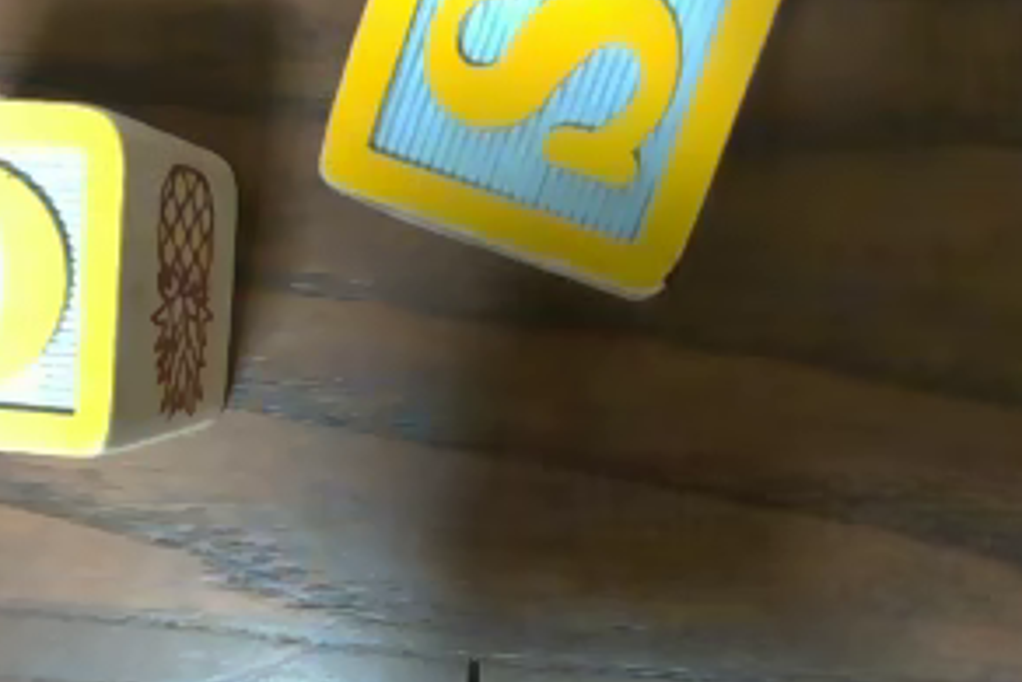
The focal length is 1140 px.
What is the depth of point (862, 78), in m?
0.112
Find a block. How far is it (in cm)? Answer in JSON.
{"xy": [15, 222], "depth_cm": 9.5}
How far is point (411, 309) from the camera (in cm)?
12.1
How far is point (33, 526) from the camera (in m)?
0.130
